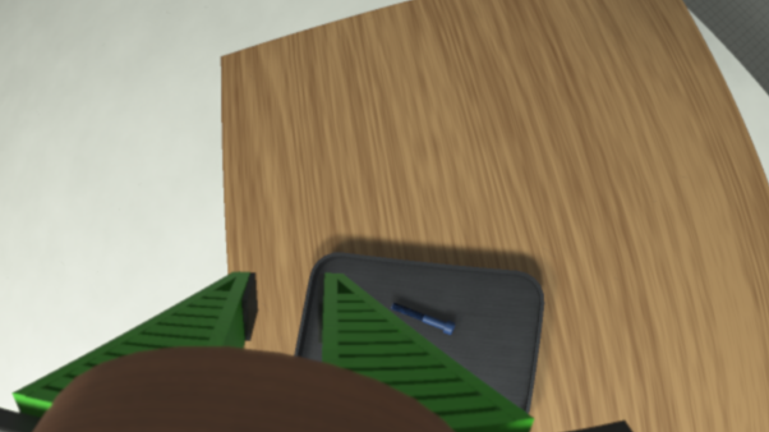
Q: In camera terms, does the TCP go up or down to point at the bolt?
A: Down
Q: In camera terms, does the TCP go up or down to point at the tray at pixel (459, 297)?
A: Down
Q: In camera terms, does the TCP go up or down to point at the spot at pixel (217, 77)?
A: Up
